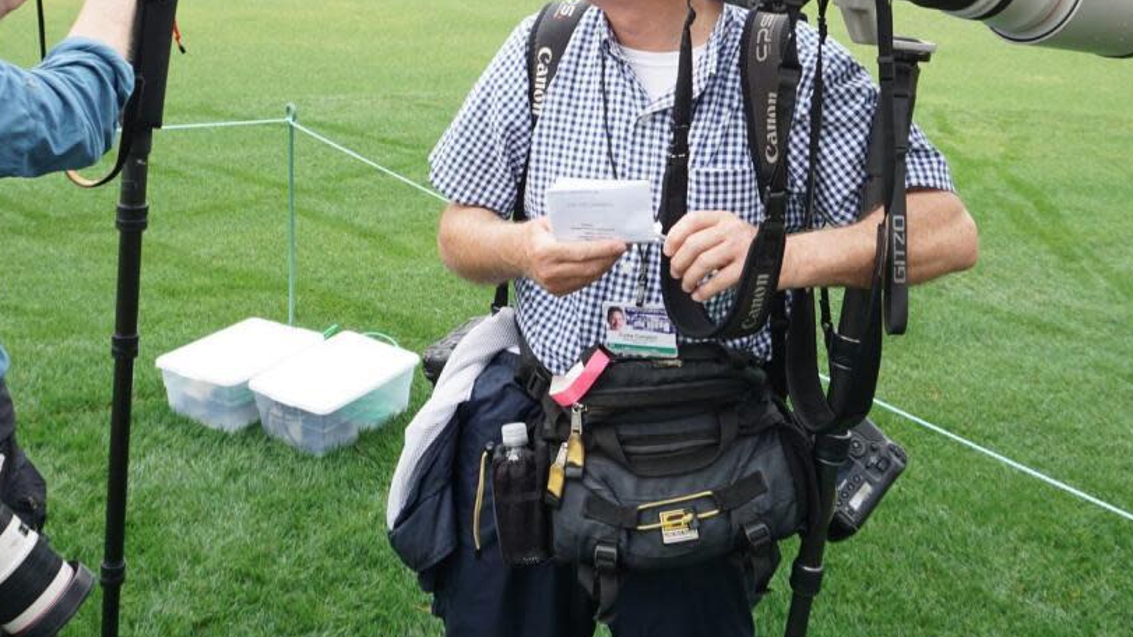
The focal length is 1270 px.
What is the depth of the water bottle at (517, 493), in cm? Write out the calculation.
Edge pixels: (517, 421), (523, 565)
Actual size ≈ 26.5 cm
Apparent size = sqrt((523 - 517)^2 + (565 - 421)^2) = 144 px
Distance from the camera = focal length * actual size / apparent size = 1270 * 26.5 / 144 = 233.7 cm
